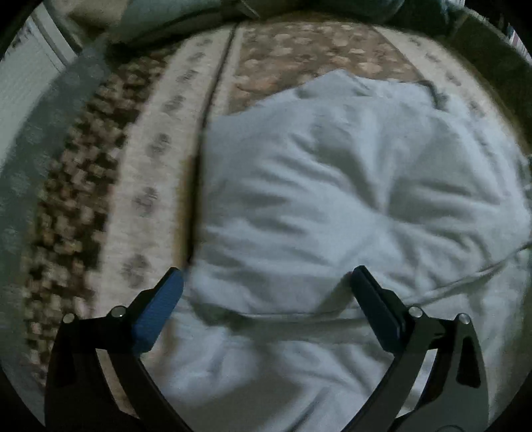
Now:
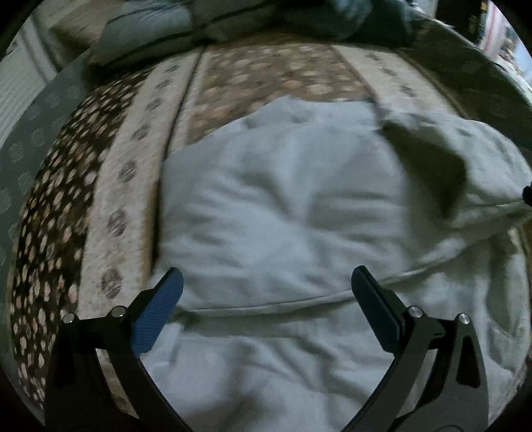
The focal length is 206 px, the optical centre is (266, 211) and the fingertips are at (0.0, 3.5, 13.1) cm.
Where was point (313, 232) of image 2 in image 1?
[397, 223]
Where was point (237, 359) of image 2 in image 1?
[295, 369]
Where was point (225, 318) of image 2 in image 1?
[289, 324]
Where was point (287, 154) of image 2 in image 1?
[366, 129]
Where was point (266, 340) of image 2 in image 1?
[332, 348]
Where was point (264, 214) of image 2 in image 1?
[344, 199]
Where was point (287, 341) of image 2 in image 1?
[354, 347]
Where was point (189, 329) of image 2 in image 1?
[238, 336]
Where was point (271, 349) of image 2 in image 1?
[337, 357]
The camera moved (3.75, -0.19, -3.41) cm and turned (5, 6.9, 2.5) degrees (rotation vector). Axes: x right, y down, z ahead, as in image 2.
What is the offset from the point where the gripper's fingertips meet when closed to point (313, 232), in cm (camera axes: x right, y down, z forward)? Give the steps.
In image 1: (397, 223)
Lens distortion: too large to triangulate
Depth by eye ≈ 16.4 cm
Right of the camera ≈ 3.9 cm
Down from the camera ≈ 1.6 cm
From the fingertips = (right, down, depth) - fingertips = (3.9, 1.6, 16.4) - (0.0, 3.5, 13.1) = (3.9, -1.9, 3.3) cm
Between the fingers? no
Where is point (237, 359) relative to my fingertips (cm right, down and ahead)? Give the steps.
In image 1: (295, 369)
Lens distortion: too large to triangulate
Depth by eye ≈ 14.4 cm
Right of the camera ≈ -2.5 cm
Down from the camera ≈ 12.8 cm
From the fingertips = (right, down, depth) - fingertips = (-2.5, 12.8, 14.4) - (0.0, 3.5, 13.1) = (-2.5, 9.3, 1.3) cm
Between the fingers? no
